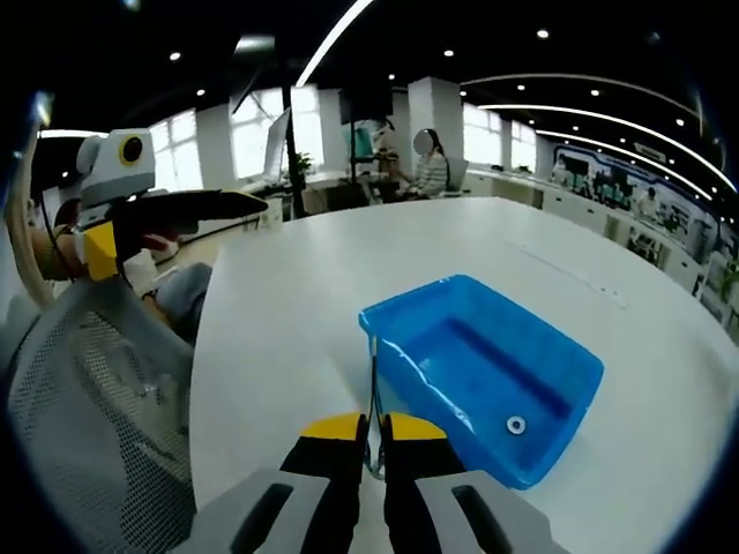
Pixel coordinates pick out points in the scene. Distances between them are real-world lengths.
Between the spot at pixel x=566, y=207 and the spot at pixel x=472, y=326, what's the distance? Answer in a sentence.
The spot at pixel x=566, y=207 and the spot at pixel x=472, y=326 are 2564 mm apart.
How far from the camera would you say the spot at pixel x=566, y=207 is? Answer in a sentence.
The camera sees the spot at pixel x=566, y=207 at a depth of 1750 mm.
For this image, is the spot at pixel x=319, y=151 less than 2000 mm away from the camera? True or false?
False.
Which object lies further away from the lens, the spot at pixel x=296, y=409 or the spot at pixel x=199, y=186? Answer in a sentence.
Of the spot at pixel x=296, y=409 and the spot at pixel x=199, y=186, the one farther from the camera is the spot at pixel x=199, y=186.
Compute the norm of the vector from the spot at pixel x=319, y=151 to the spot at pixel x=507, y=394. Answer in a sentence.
The actual distance between the spot at pixel x=319, y=151 and the spot at pixel x=507, y=394 is close to 4412 mm.
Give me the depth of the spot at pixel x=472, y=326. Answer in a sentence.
The range from the camera to the spot at pixel x=472, y=326 is 228 mm.
